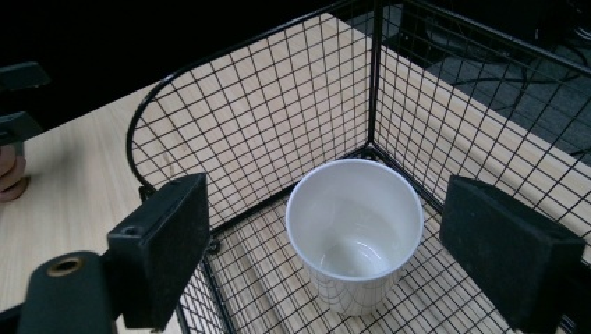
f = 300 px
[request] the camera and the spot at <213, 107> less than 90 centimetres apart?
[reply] yes
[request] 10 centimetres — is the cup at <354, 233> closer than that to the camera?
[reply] no
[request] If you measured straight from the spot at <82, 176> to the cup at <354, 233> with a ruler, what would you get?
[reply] Approximately 33 centimetres.
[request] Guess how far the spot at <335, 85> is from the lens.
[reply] Maybe 40 centimetres.
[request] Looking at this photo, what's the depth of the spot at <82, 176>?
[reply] Somewhere near 37 centimetres.
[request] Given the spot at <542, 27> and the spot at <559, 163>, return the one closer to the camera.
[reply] Pretty sure it's the spot at <559, 163>.
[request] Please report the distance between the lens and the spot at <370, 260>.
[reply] Its depth is about 25 centimetres.
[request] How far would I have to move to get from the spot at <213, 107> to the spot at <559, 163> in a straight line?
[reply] approx 39 centimetres
